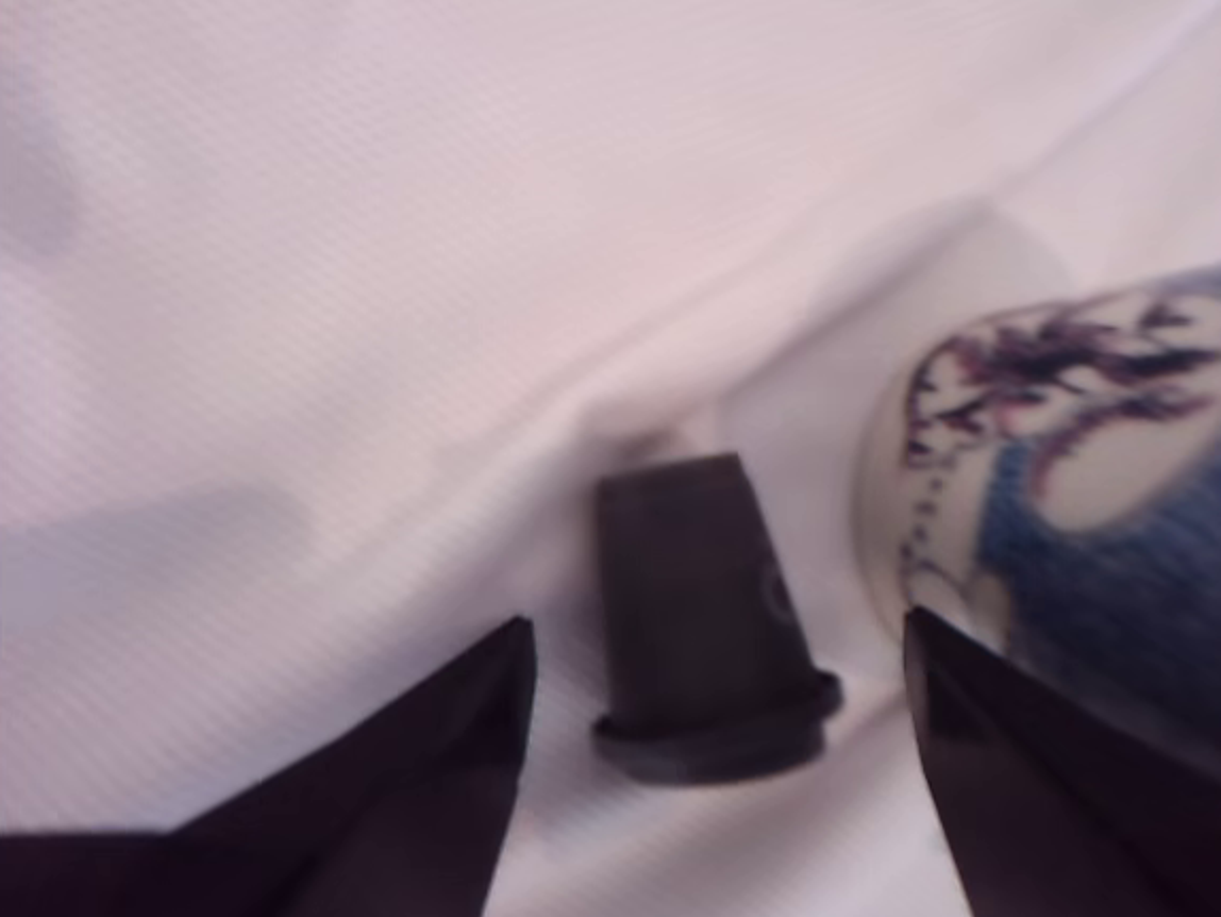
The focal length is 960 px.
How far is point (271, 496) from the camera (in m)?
0.139
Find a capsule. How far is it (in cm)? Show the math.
Location: (703, 624)
Opposite edges: (715, 456), (715, 784)
Span in pixels = 784 - 456 = 328 px
Physical span ~ 4.7 cm
Distance from the camera = focal length * physical span / span in pixels = 960 * 4.7 / 328 = 13.8 cm
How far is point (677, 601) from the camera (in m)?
0.136
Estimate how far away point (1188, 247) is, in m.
0.207
